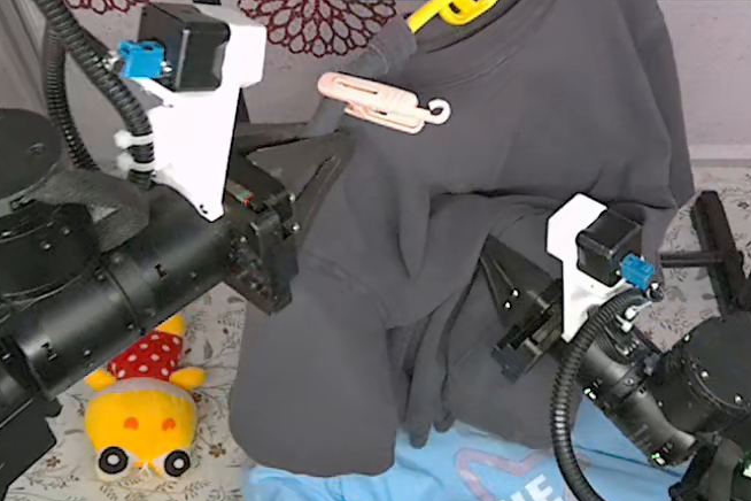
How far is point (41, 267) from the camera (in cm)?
33.5
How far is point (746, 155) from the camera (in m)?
1.28
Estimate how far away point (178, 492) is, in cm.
92.6
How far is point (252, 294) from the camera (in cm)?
41.8
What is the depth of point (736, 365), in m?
0.48
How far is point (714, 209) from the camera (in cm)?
116.1
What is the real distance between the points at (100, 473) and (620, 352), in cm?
60.5
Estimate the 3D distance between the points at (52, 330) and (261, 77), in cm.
14.2
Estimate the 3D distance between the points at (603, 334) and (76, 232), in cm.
32.2
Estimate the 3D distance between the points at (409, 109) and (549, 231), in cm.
11.4
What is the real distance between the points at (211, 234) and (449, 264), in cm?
19.5
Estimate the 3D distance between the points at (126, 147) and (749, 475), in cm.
40.5
